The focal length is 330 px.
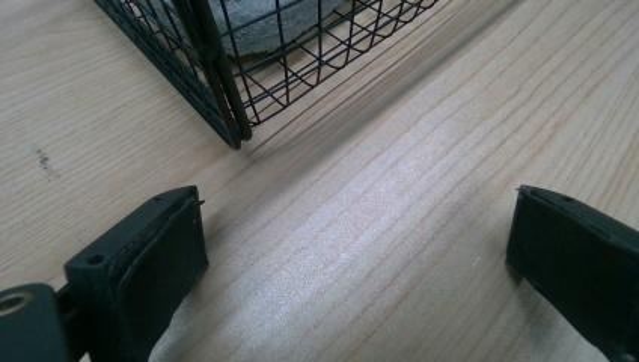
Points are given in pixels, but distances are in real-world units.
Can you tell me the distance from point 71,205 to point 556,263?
0.461 ft

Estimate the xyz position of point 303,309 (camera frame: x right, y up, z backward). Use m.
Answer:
(-0.005, -0.036, -0.092)

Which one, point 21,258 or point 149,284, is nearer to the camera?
point 149,284

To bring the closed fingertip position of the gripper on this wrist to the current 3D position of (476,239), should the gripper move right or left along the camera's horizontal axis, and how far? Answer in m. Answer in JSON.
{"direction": "right", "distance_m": 0.039}

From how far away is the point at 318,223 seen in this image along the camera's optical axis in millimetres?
103

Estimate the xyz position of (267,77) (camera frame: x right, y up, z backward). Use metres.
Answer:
(-0.021, 0.042, -0.131)

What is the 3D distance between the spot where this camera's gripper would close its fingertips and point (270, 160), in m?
0.030

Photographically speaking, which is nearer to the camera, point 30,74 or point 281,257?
point 281,257

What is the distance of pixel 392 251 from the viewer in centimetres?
9.9

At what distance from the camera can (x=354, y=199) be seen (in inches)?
4.20

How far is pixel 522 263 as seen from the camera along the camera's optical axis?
0.085 meters

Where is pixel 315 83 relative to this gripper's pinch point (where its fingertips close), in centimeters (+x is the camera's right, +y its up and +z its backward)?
(-1.1, 4.6, -1.6)

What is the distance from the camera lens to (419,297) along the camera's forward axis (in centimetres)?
9.3

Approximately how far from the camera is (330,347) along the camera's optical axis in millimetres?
87

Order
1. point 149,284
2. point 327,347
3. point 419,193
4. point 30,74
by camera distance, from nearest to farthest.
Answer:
point 149,284, point 327,347, point 419,193, point 30,74

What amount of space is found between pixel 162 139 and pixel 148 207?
5.5 cm

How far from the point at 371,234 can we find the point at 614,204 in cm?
8.0

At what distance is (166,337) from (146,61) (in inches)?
4.29

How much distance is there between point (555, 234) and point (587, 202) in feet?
0.154

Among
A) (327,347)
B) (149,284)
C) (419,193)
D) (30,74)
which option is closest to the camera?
(149,284)

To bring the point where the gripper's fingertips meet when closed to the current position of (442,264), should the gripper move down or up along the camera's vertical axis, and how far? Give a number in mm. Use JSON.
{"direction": "down", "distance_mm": 17}

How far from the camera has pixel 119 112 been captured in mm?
125

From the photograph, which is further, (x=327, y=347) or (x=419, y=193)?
(x=419, y=193)

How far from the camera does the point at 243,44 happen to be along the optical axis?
12.2cm

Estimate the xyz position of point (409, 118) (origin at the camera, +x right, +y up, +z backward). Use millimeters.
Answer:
(33, 23, -121)

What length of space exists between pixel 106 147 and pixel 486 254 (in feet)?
0.438

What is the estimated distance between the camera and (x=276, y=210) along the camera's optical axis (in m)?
0.106
